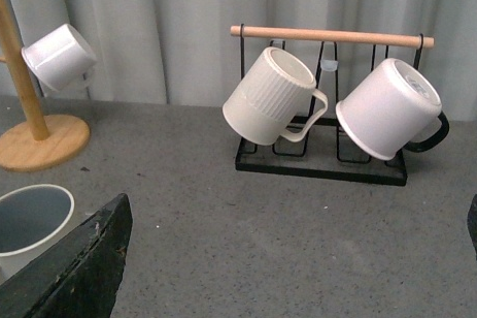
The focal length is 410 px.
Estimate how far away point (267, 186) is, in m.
0.522
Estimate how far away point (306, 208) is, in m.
0.489
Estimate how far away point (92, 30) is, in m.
0.651
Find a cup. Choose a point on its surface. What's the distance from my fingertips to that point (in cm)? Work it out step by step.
Where the fingertips would meet: at (290, 204), depth ≈ 10.0 cm
Cup: at (276, 86), depth ≈ 46.5 cm
Ahead = object depth − fingertip depth = 46.5 − 10.0 = 36.5 cm
Right of the fingertips ≈ 1.3 cm
Down from the fingertips ≈ -5.2 cm
Straight-line distance = √(ahead² + right² + down²) = √(36.5² + 1.3² + (-5.2)²) = 36.9 cm
